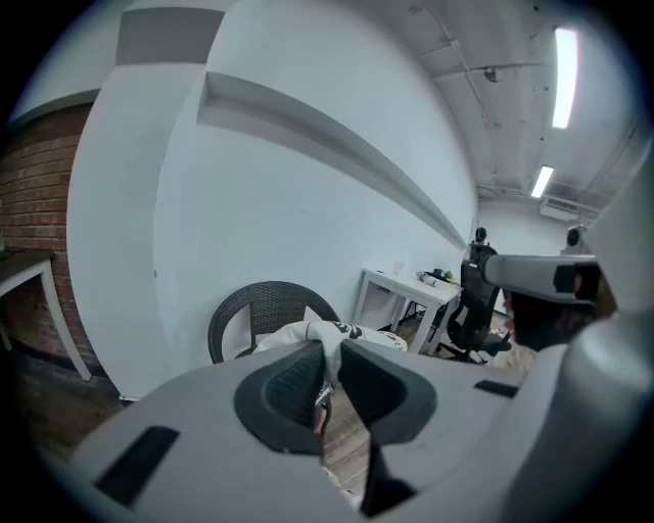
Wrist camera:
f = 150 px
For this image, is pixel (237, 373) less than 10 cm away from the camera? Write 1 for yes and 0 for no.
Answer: 1
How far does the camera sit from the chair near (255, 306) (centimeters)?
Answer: Roughly 67.6 cm.
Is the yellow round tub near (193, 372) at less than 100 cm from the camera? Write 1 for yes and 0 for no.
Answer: I can't tell, because I don't see any yellow round tub.
